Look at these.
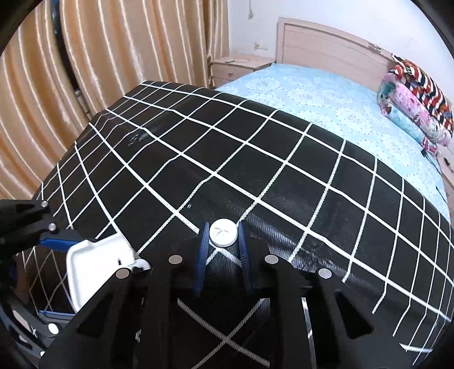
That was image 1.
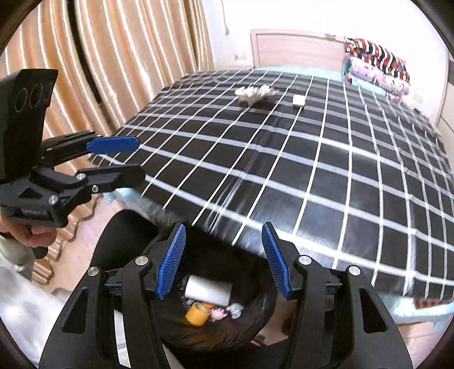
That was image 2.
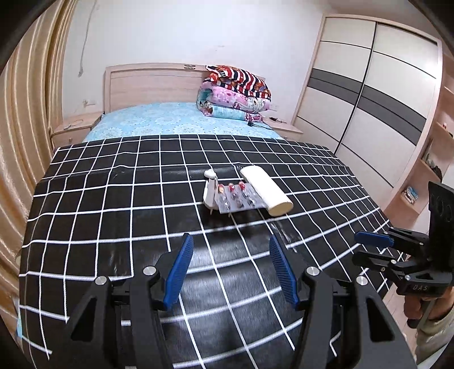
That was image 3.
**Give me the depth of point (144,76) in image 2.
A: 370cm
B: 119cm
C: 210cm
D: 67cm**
B

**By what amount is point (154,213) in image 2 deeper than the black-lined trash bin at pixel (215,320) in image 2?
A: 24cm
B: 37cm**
A

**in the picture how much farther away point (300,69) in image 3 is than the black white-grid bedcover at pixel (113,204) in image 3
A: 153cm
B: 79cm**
A

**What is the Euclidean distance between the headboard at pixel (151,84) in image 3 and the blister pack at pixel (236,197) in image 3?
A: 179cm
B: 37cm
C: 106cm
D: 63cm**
A

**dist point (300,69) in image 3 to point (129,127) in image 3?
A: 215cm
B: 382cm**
A

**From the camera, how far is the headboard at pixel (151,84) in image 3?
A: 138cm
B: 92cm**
A

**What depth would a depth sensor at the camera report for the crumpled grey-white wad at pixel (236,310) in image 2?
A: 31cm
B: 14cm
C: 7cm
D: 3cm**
A

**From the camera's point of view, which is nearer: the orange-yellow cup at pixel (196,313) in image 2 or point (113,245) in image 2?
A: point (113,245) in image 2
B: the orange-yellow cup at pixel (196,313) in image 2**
B

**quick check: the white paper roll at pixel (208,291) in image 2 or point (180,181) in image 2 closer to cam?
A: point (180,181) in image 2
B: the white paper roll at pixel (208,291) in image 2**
A

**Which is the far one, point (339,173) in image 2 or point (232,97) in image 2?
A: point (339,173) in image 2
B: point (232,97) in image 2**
B

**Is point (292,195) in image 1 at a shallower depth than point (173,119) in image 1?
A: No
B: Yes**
B

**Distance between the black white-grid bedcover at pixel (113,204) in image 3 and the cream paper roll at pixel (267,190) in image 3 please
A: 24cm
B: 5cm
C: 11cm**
A

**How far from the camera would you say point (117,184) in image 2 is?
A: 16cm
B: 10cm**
B

